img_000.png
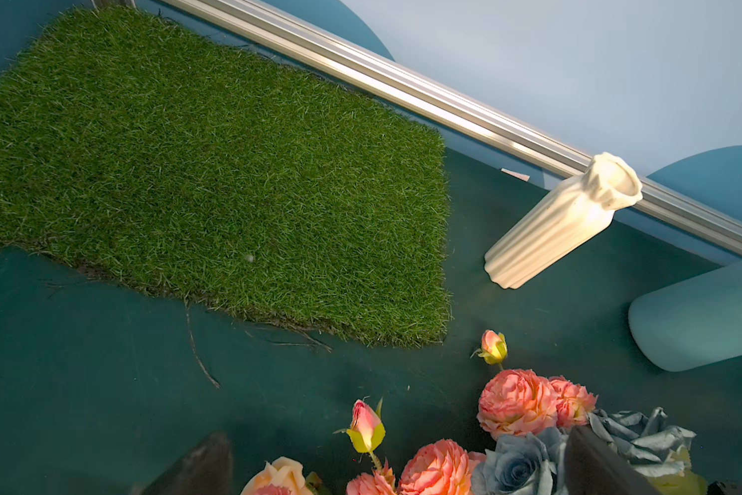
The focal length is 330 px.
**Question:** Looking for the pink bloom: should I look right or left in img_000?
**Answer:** right

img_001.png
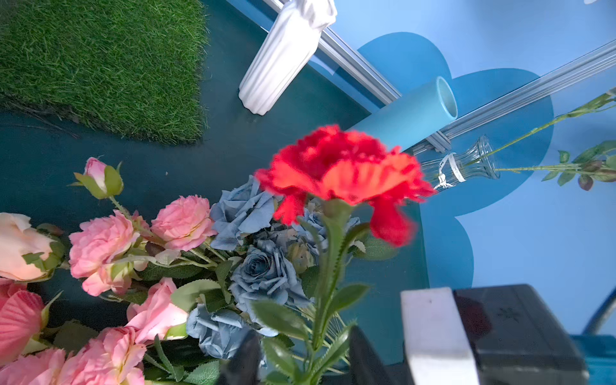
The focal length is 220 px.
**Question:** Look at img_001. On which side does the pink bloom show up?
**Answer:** left

